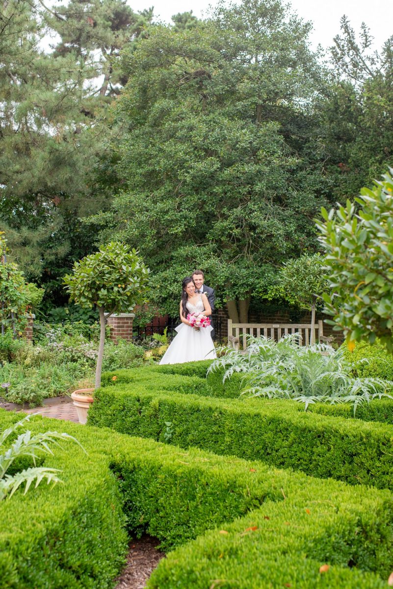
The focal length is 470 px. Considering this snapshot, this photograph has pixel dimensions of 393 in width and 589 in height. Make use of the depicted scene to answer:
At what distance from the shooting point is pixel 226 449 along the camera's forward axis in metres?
3.74

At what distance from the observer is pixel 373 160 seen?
10914 mm

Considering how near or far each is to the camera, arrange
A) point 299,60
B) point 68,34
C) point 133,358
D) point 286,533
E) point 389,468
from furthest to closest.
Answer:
1. point 68,34
2. point 299,60
3. point 133,358
4. point 389,468
5. point 286,533

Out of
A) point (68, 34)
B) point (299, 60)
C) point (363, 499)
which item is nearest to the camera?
point (363, 499)

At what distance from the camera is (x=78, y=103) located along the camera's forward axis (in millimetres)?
12469

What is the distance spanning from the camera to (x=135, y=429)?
14.1 feet

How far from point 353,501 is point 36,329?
1117 centimetres

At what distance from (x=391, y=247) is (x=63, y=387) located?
289 inches

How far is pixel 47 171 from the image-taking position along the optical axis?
40.9ft

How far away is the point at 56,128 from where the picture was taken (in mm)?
12641

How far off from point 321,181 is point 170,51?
200 inches

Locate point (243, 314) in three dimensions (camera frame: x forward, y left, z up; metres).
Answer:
(13.25, -1.32, -0.58)

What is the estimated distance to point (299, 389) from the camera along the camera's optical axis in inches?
180

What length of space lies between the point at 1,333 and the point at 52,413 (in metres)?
3.53

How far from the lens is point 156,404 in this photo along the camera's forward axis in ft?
13.4

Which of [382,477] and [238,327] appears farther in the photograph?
[238,327]

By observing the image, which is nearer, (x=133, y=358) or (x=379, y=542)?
(x=379, y=542)

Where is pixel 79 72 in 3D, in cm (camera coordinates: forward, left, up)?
(1209, 302, 574)

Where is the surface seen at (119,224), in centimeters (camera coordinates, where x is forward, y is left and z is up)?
(1257, 207, 190)

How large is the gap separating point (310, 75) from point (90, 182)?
7.17 metres

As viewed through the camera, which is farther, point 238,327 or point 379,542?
point 238,327

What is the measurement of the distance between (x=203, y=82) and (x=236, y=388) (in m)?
9.50

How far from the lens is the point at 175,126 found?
1130 cm
